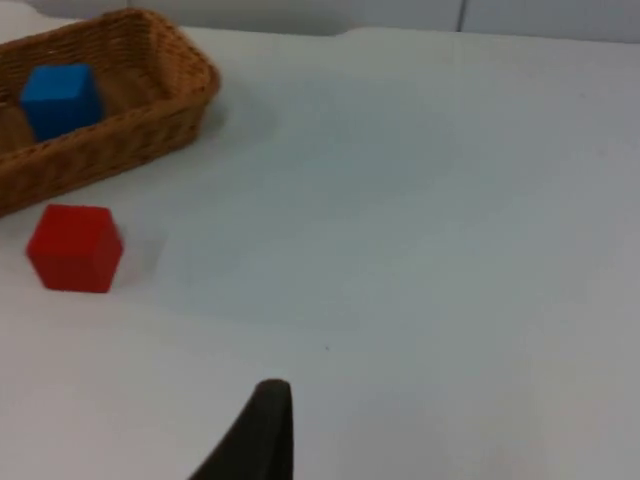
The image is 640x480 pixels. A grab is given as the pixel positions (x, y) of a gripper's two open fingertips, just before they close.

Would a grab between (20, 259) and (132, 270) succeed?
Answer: Yes

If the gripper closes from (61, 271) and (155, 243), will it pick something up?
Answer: No

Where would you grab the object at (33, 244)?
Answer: [[22, 266], [136, 244]]

